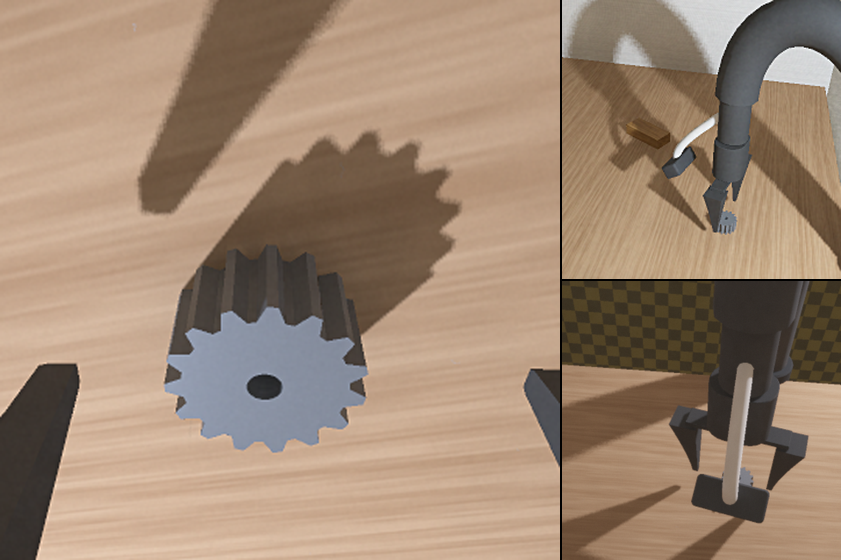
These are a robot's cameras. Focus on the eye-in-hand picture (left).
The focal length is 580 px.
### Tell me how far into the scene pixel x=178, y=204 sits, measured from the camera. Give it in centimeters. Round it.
About 11 centimeters.

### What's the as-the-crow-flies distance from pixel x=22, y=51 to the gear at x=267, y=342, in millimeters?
About 68 millimeters.

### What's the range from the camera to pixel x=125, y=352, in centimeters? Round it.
About 14 centimeters.

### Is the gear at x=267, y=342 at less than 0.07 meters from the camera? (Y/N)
N.

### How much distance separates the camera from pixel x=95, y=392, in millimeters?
About 146 millimeters.

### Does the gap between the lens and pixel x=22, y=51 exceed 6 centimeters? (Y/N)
Y.

